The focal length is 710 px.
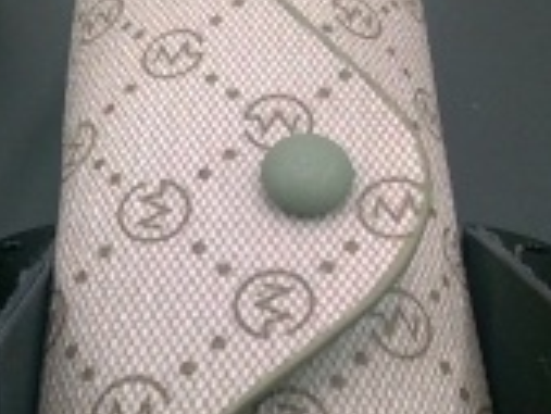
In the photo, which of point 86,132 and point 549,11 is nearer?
point 86,132

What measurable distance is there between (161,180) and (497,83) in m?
0.083

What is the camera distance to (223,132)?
8.2cm

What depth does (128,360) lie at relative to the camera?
7.2 cm

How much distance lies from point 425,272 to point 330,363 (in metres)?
0.016

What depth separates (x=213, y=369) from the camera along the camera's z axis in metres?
0.071

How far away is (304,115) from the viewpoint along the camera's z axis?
8.3 centimetres

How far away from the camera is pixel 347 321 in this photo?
0.239 ft

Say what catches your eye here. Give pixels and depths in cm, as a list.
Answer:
- patterned key pouch [252,255]: 7.5 cm

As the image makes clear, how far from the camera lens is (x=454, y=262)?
88 millimetres

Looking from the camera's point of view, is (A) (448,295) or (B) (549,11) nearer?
(A) (448,295)

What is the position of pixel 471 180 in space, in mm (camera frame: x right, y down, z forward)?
(34, -4, 130)

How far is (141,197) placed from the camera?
7.9 centimetres

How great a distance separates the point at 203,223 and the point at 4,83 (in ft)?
0.260

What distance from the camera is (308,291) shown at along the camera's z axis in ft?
0.242

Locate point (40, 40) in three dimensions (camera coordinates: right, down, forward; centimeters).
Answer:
(-4.8, -3.3, 14.2)
